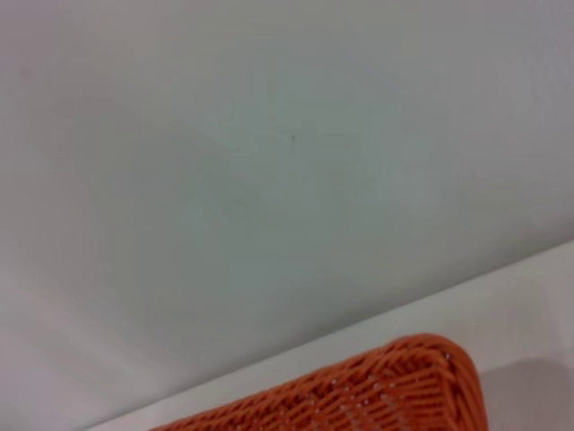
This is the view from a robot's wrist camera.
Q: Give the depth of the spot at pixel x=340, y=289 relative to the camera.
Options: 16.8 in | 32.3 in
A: 16.8 in
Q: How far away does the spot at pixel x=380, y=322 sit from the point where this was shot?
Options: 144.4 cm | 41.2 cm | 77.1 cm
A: 41.2 cm
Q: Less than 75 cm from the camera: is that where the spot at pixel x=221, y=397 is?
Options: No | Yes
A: Yes
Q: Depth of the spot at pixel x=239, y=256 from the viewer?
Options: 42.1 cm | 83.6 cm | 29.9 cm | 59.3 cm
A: 42.1 cm
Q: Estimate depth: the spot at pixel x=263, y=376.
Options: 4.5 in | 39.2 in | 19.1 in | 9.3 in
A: 19.1 in
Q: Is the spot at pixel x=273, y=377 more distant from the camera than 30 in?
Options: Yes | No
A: No
